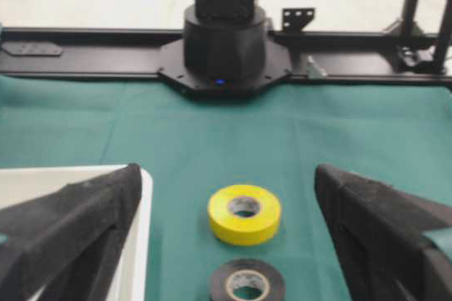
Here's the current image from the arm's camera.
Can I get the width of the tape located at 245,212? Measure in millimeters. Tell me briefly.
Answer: The tape located at 245,212 is roughly 72 mm across.
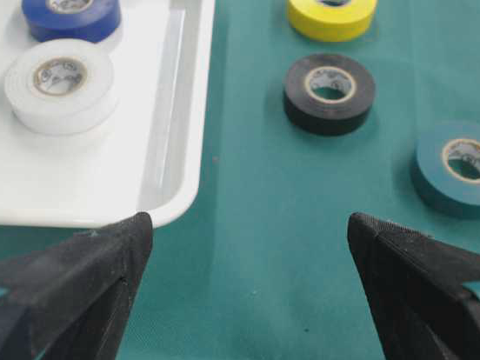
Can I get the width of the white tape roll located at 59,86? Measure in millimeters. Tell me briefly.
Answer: The white tape roll located at 59,86 is roughly 74 mm across.
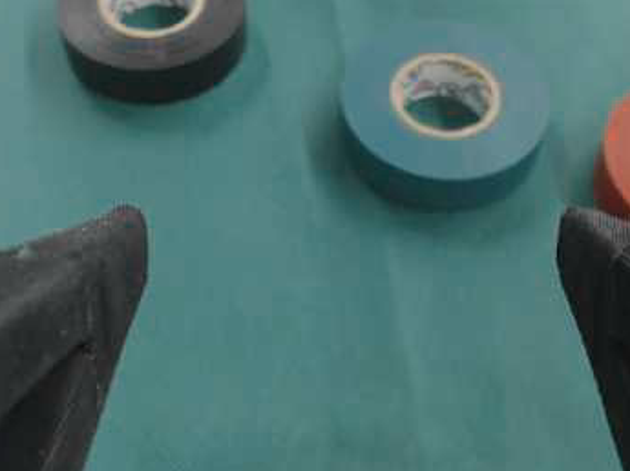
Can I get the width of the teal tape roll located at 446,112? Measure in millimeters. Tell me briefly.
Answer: The teal tape roll located at 446,112 is roughly 68 mm across.
